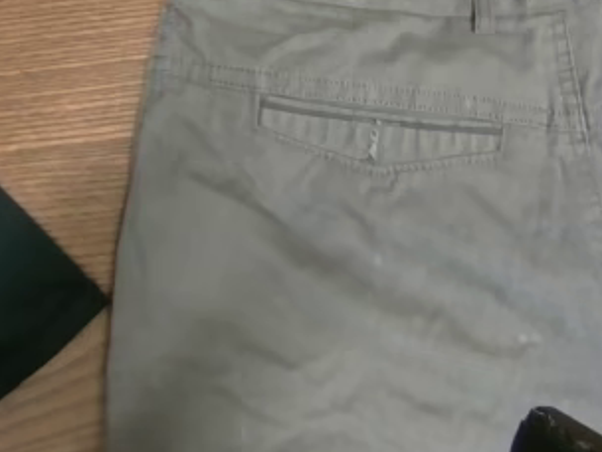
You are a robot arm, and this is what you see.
How far does pixel x=462, y=131 lie from the point of view of this shot?
Answer: 36.8 cm
How far does pixel x=460, y=125 lie from the point of view of this shot?
Answer: 36.8 cm
How far does pixel x=393, y=385 lie from the point of view of this shot?
Answer: 35.9 cm
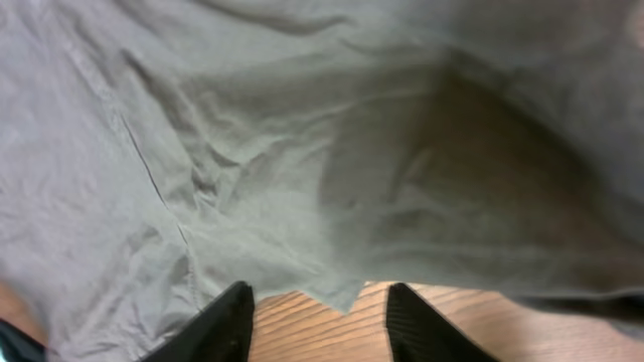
How far does pixel x=459, y=97 lie from the point of view of this shot?
Answer: 17.0 cm
How far does pixel x=304, y=195 lie from the point of view of this shot?
Answer: 21.9 cm
How far does pixel x=359, y=297 lie from the point of view of this shot?
Answer: 25.8 cm
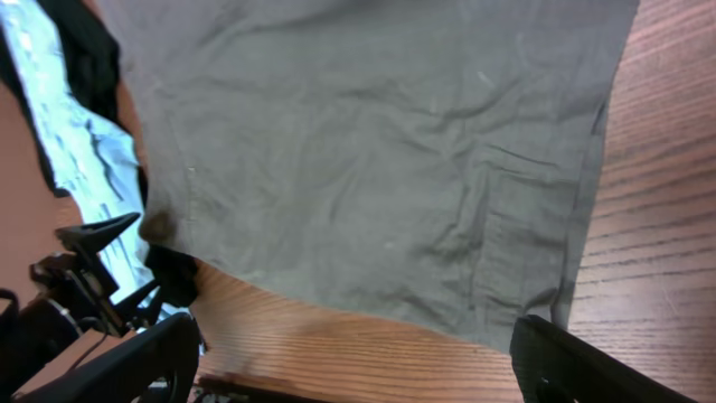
How far does pixel x=327, y=146 lie from the point of view of this shot?
Answer: 31.0 cm
How far does pixel x=348, y=195 lie from the point of view of this shot?
Answer: 30.7 cm
How far does pixel x=436, y=194 lie from the point of view of this shot?
Answer: 26.2 cm
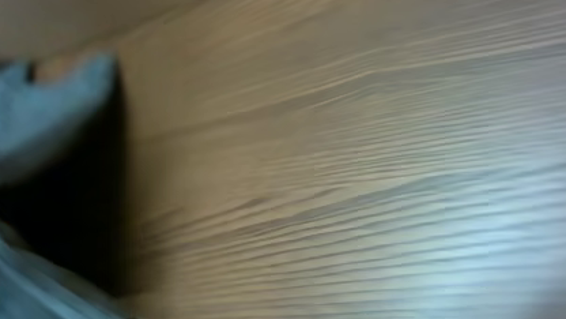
How far does pixel x=234, y=98 lie from the point of view of this shot?
Answer: 48.0 cm
How far does pixel x=399, y=92 lie from the point of view of this shot?
Answer: 39.5 cm
How far does pixel x=464, y=267 lie from the point of view of this shot?
Answer: 33.6 cm
